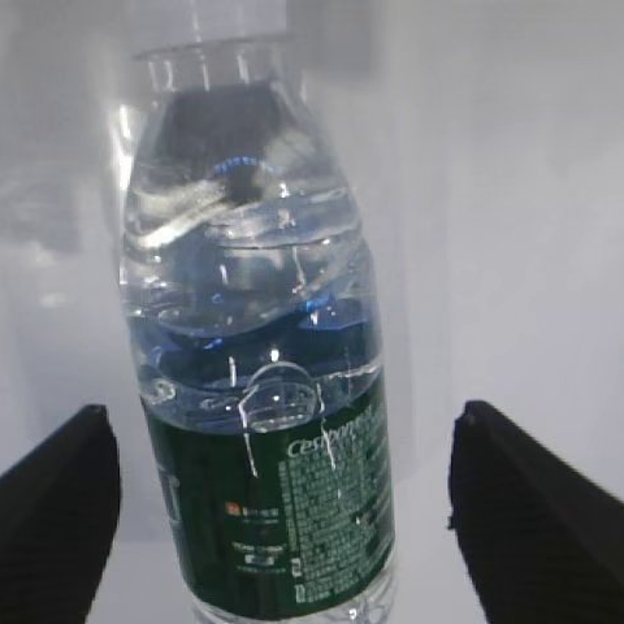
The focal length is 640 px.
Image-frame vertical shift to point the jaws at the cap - Up.
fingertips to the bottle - Left 6 millimetres, then up 18 millimetres, then forward 19 millimetres.
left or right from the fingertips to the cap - Left.
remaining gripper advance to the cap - 69 millimetres.
